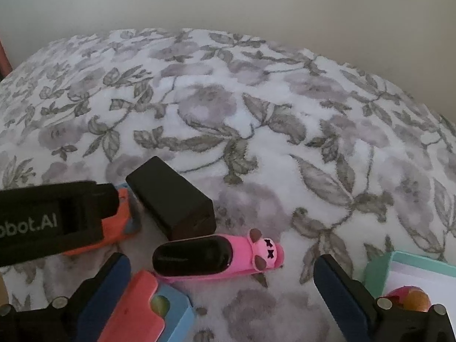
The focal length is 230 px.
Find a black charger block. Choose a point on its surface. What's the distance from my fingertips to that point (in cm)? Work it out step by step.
Where the fingertips would meet: pixel (222, 251), depth ≈ 12.9 cm
Black charger block: pixel (182, 211), depth ≈ 11.3 cm
Ahead = object depth − fingertip depth = 11.3 − 12.9 = -1.6 cm
Right of the fingertips ≈ -2.0 cm
Down from the fingertips ≈ -2.5 cm
Total distance = √(ahead² + right² + down²) = √((-1.6)² + (-2.0)² + (-2.5)²) = 3.6 cm
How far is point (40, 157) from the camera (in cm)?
19.1
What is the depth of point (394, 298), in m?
0.09
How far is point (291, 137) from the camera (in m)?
0.18
